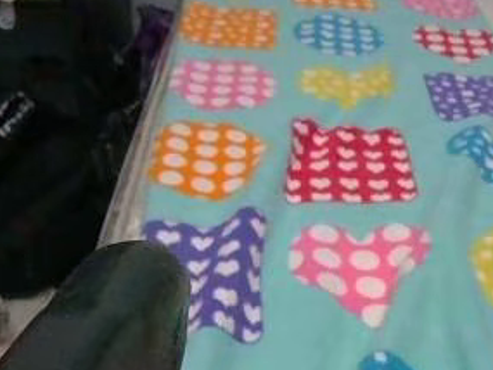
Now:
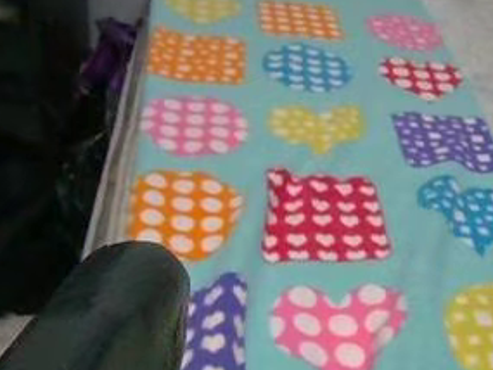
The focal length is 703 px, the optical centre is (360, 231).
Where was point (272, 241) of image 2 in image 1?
[295, 184]
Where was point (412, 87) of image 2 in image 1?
[446, 51]
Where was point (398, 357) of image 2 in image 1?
[421, 288]
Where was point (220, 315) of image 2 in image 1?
[236, 244]
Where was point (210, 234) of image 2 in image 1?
[231, 177]
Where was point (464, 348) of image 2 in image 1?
[491, 282]
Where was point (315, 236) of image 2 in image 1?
[340, 180]
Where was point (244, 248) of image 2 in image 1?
[266, 189]
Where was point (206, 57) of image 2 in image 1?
[238, 26]
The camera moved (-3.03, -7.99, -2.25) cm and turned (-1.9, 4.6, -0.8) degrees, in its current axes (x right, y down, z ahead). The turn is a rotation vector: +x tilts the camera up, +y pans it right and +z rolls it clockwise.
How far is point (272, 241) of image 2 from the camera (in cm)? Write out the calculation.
Match in image 1: (295, 184)
Lens distortion: small
Without the rotation = (295, 184) rotated by (1.9, -4.6, 0.8) degrees = (238, 159)
Parallax in y = 159 - 241 = -82 px
Pixels from centre = 159 - 231 = -72 px
Depth = (focal length * move down - pixels from centre * move ahead) / parallax = (703 * (-7.99) - (-72) * (-2.25)) / (-82) = (-5616.97 - 162) / (-82) = -5778.97 / (-82) = 70.5 cm
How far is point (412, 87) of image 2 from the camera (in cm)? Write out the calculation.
Match in image 1: (446, 51)
Lens distortion: small
Without the rotation = (446, 51) rotated by (1.9, -4.6, 0.8) degrees = (392, 28)
Parallax in y = 28 - 87 = -59 px
Pixels from centre = 28 - 231 = -203 px
Depth = (focal length * move down - pixels from centre * move ahead) / parallax = (703 * (-7.99) - (-203) * (-2.25)) / (-59) = (-5616.97 - 456.75) / (-59) = -6073.72 / (-59) = 102.9 cm
